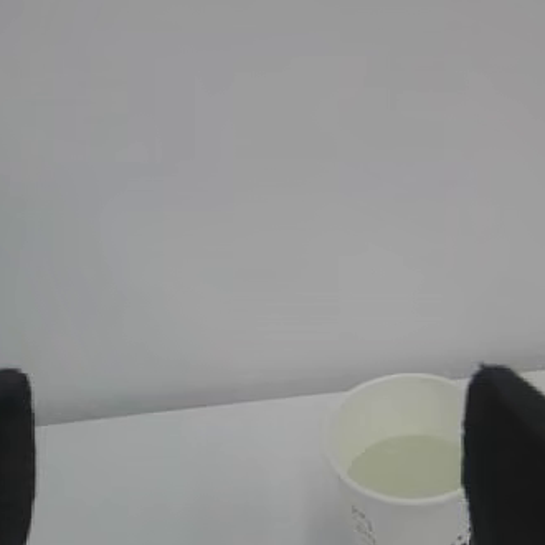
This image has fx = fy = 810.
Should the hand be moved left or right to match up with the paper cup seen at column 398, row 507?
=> Right.
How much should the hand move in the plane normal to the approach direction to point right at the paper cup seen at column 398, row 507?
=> 7.0 centimeters to the right / 17.8 centimeters down.
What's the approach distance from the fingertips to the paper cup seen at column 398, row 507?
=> 19.0 centimeters.
